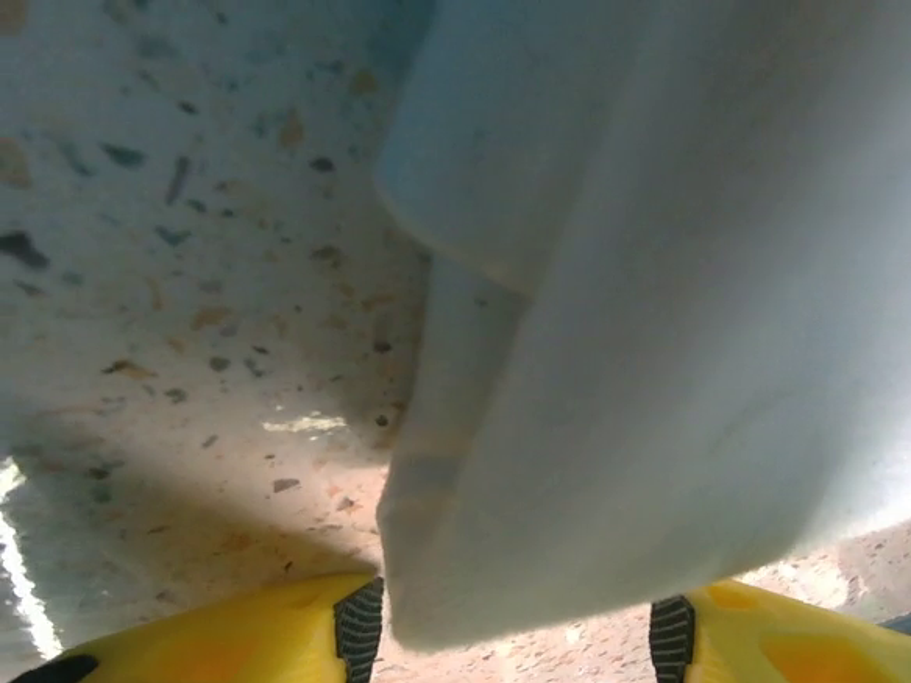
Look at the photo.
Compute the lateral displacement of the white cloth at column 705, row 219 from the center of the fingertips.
Right: 0.7 inches.
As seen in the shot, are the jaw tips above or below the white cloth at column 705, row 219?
Below.
